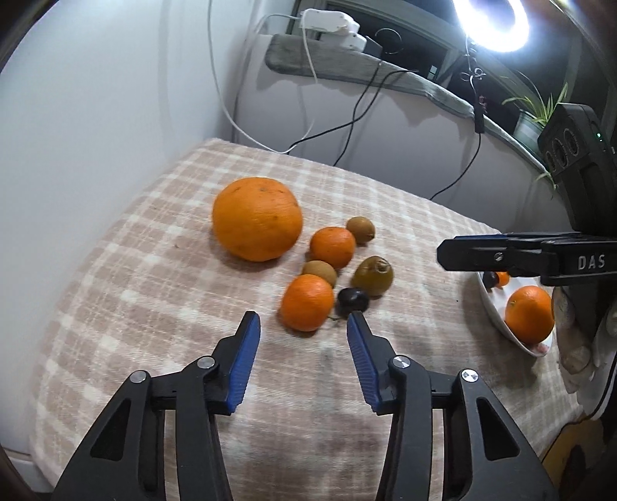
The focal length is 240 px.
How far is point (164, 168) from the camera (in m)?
0.245
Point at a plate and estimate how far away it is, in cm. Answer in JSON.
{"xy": [491, 305], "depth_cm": 17.5}
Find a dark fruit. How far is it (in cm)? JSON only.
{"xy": [352, 298], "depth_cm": 16.8}
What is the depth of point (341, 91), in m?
0.374
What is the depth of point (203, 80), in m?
0.247
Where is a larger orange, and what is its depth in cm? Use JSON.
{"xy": [255, 212], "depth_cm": 15.9}
